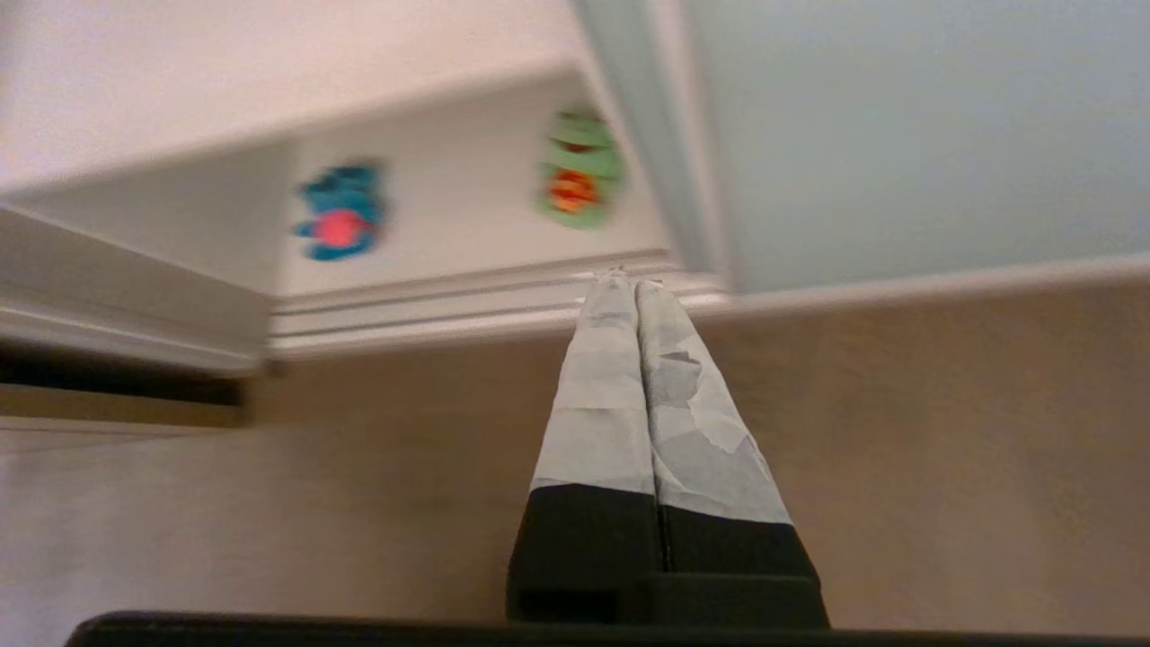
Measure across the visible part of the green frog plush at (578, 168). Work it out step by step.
Actual span ≈ 12.4 cm
Edges: (545, 161), (622, 179)
Apparent span = √((622 - 545)² + (179 - 161)²) = 79 px
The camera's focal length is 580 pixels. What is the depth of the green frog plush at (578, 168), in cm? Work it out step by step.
Distance from the camera = focal length · actual span / apparent span = 580 · 12.4 / 79 = 91.0 cm
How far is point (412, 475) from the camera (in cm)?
102.1
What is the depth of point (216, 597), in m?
1.08
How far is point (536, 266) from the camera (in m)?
0.96
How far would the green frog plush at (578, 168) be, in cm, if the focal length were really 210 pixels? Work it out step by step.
Distance from the camera = focal length · actual span / apparent span = 210 · 12.4 / 79 = 33.0 cm
